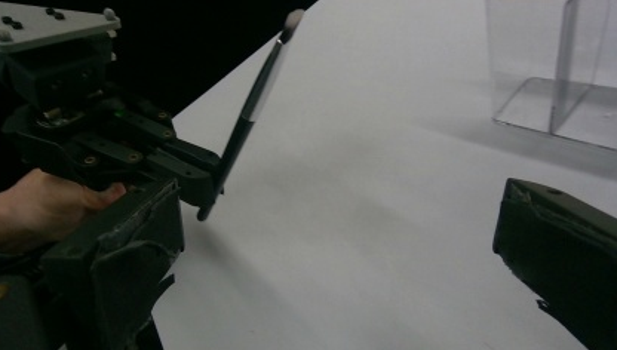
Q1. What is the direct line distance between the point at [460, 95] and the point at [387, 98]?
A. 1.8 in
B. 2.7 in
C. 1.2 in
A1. B.

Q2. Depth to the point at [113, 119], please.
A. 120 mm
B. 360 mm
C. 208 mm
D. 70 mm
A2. C.

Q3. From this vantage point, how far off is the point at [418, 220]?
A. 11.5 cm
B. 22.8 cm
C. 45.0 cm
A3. B.

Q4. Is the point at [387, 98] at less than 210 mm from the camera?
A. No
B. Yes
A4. A.

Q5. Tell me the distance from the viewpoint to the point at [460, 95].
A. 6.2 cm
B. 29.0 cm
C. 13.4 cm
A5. B.

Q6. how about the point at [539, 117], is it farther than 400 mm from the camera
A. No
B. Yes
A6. A.

